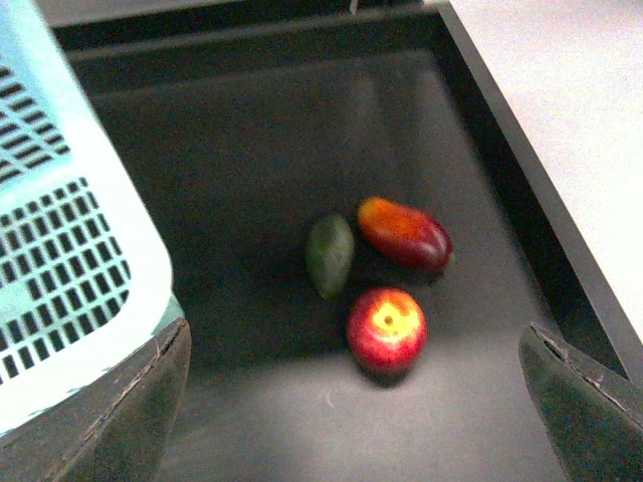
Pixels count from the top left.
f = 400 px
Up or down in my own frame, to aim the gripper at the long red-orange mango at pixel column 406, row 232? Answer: Down
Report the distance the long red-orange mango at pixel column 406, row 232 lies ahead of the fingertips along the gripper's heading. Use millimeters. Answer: 318 millimeters
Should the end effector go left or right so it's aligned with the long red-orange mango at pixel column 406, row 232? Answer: Right
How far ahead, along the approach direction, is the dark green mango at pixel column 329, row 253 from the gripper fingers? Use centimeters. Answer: 30.1 centimeters
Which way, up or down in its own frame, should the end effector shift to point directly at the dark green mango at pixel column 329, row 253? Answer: Down
